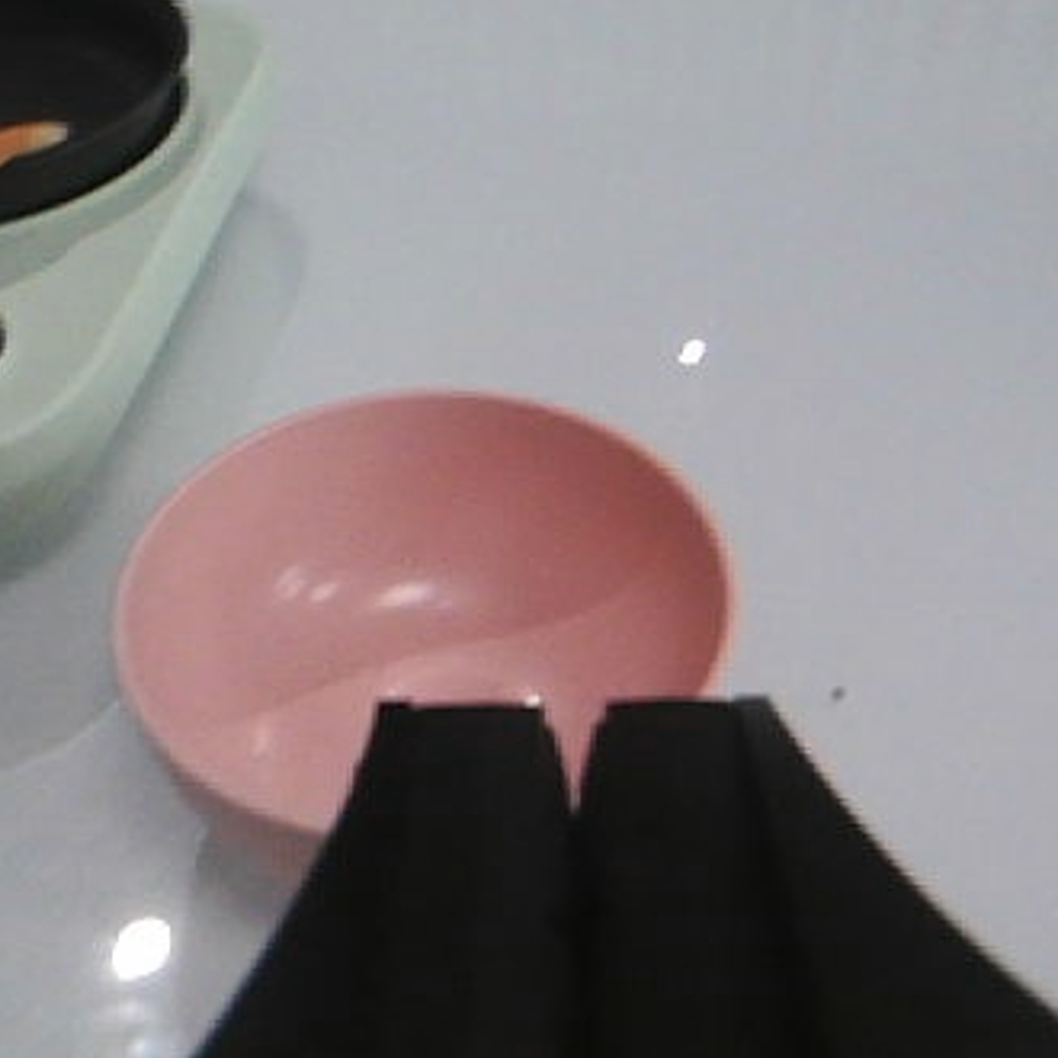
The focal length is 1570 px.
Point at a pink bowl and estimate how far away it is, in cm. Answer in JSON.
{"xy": [415, 543], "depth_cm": 40.4}
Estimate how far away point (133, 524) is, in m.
0.44
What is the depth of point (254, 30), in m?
0.56
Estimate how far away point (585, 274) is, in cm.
55.1
